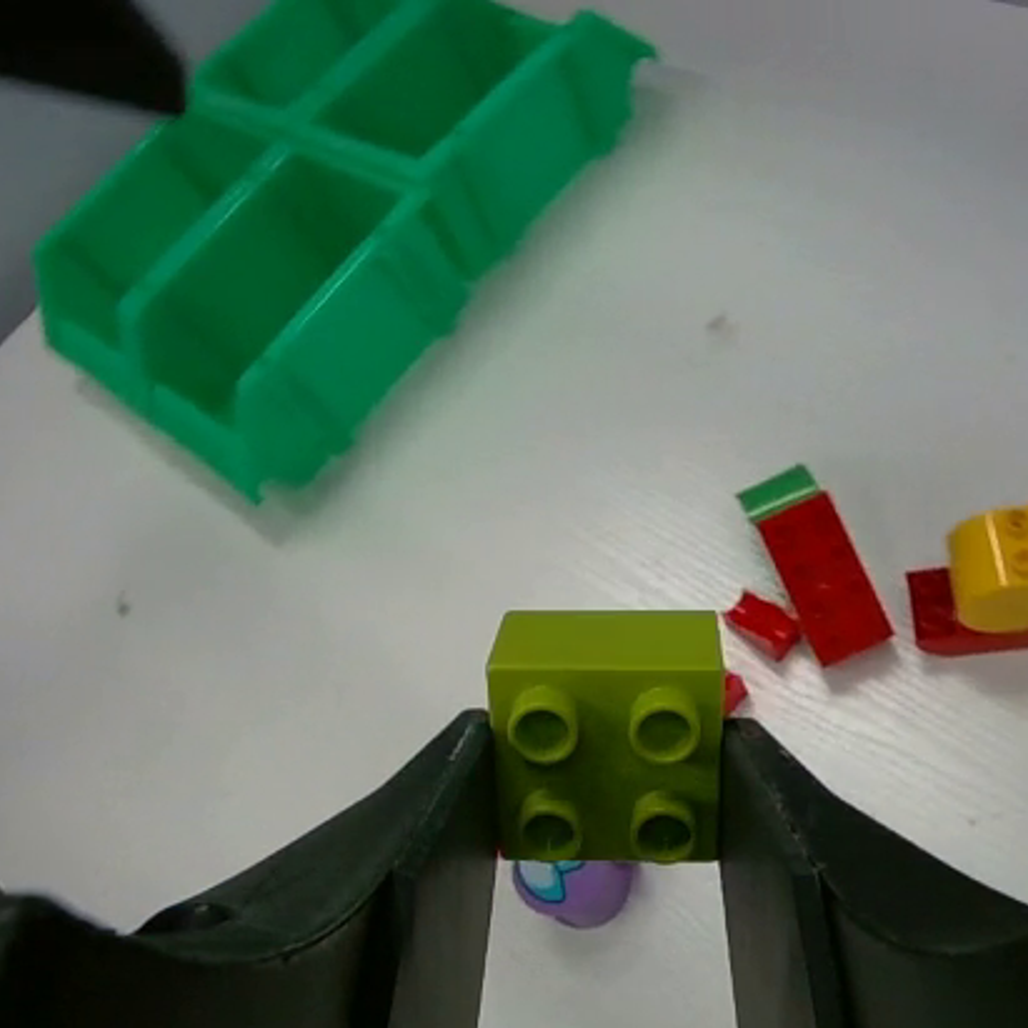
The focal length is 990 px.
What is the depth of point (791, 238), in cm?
51.1
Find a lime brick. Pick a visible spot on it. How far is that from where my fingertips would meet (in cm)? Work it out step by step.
Where the fingertips would meet: pixel (607, 734), depth: about 14.9 cm
Lime brick: pixel (606, 771), depth: about 13.1 cm
Forward = object depth - fingertip depth = 13.1 - 14.9 = -1.8 cm
Right of the fingertips: about 0.0 cm
Down from the fingertips: about 0.3 cm
Distance = sqrt(forward^2 + right^2 + down^2) = sqrt((-1.8)^2 + 0.0^2 + 0.3^2) = 1.8 cm
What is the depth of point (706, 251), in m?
0.526
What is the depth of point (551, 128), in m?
0.544
